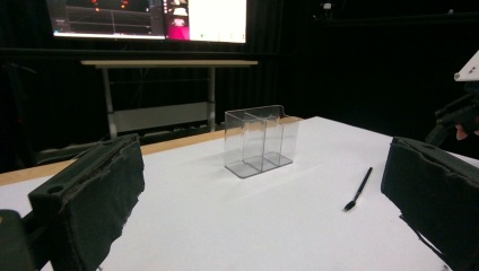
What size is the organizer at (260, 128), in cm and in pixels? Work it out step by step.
Real size: about 13.1 cm
Edges: (225, 141), (295, 141)
Size in the image = 295 - 225 = 70 px
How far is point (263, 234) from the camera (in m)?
0.286
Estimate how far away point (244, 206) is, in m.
0.335
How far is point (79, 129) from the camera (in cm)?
189.1
